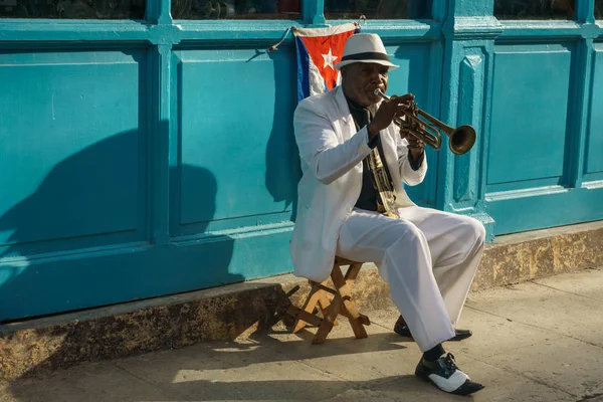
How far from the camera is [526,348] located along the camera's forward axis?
5.51 m

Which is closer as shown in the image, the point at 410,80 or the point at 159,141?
the point at 159,141

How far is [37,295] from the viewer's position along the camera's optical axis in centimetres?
487

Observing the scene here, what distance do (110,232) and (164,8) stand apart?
114 centimetres

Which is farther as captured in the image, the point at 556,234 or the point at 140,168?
the point at 556,234

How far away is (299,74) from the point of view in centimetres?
569

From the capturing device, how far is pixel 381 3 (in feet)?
20.4

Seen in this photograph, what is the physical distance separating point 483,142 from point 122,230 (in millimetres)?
2614

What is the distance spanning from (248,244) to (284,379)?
0.96 m

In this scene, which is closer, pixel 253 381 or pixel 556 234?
pixel 253 381

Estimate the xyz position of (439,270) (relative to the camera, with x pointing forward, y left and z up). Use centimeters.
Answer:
(541, -72, -36)

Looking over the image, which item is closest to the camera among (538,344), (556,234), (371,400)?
(371,400)

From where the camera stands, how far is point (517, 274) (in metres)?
6.75

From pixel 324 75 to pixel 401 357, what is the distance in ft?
5.31

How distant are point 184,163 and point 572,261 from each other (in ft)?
10.2

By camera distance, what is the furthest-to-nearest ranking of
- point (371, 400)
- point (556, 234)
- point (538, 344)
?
point (556, 234), point (538, 344), point (371, 400)

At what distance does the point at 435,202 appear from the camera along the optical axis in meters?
6.54

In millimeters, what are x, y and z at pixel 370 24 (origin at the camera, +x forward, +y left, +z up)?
(6027, -399, 1023)

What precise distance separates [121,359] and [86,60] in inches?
56.6

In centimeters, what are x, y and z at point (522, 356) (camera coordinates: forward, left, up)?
(538, -114, -80)

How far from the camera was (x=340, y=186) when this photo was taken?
5223 millimetres

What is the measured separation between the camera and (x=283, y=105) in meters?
5.71

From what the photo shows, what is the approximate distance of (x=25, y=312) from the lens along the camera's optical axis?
484 centimetres
